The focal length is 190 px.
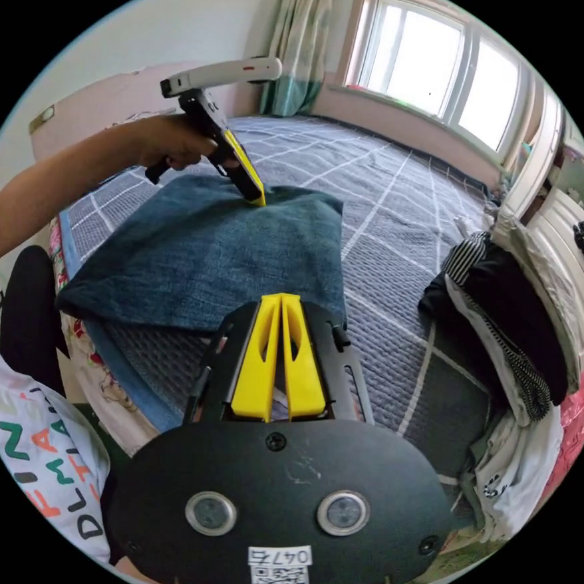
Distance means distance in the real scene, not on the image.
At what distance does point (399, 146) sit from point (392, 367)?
2.18m

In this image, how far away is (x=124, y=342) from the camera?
0.603 ft

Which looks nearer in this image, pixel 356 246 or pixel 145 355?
pixel 145 355

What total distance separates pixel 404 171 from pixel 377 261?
36.99 inches

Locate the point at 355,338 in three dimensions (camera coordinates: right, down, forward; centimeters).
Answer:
(8.8, 6.4, 24.3)

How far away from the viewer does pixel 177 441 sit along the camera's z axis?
0.127 ft

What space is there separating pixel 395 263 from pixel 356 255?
91mm

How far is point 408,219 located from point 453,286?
1.049 ft

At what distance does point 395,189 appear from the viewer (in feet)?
1.99

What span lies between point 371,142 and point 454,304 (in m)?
1.63

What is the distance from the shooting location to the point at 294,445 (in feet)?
0.14

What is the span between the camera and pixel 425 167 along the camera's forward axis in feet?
3.59

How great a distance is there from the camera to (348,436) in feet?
0.15

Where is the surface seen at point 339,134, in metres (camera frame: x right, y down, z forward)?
(0.378, -1.250, 1.144)

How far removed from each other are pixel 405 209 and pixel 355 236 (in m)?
0.31

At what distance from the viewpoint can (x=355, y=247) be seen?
0.36 metres

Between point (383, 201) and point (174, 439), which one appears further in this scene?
point (383, 201)

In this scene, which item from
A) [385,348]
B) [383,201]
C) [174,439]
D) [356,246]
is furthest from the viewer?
[383,201]

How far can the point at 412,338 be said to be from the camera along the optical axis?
10.04 inches

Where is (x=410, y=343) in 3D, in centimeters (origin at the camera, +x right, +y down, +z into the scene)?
(18.4, 7.8, 24.9)

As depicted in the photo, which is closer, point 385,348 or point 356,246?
point 385,348

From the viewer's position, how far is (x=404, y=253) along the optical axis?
37.4 cm

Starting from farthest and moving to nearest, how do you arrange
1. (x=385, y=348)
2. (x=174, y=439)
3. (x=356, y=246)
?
1. (x=356, y=246)
2. (x=385, y=348)
3. (x=174, y=439)
